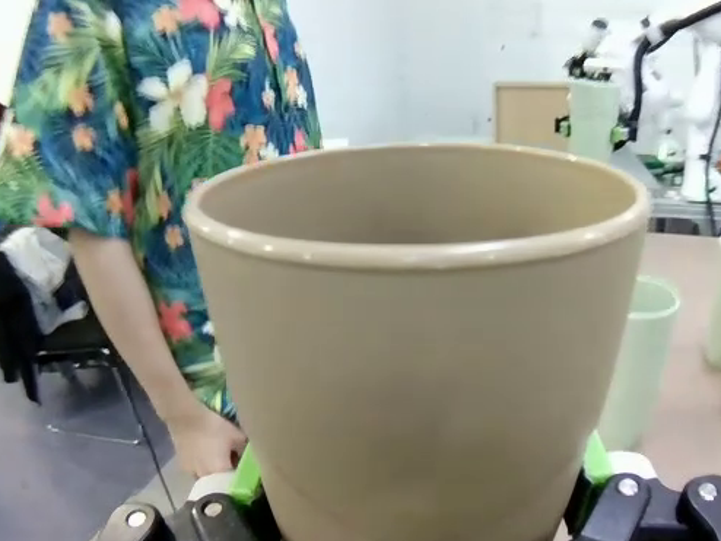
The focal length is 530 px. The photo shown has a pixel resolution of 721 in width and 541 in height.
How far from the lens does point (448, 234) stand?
12.2cm

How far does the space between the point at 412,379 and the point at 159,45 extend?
1.763ft

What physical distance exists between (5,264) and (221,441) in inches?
66.17

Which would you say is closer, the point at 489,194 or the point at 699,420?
the point at 489,194

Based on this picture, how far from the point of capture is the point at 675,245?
93.7 cm

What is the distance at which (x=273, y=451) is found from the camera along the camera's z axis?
0.079 meters

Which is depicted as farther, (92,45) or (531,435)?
(92,45)

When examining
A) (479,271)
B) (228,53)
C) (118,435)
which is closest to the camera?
(479,271)

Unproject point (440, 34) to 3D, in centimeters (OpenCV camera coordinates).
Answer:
(55.4, -165.8, 343.4)

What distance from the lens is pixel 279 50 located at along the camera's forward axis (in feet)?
2.082

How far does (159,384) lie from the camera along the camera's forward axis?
58.4 cm

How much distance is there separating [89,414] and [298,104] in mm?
1972

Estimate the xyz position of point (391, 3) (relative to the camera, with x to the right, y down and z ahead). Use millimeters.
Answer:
(207, -1807, 3270)

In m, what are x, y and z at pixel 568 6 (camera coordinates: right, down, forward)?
(1.416, -1.801, 3.109)

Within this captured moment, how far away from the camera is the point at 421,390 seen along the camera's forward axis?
0.202 feet

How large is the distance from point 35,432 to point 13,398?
375 mm

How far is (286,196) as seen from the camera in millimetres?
106

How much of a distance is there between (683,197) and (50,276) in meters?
2.666

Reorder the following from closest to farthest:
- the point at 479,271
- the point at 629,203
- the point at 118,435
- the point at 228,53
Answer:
the point at 479,271 → the point at 629,203 → the point at 228,53 → the point at 118,435

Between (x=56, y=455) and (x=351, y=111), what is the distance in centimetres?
220.0

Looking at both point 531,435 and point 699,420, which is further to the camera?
point 699,420

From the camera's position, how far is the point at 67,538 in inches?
54.78

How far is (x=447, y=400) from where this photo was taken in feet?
0.204
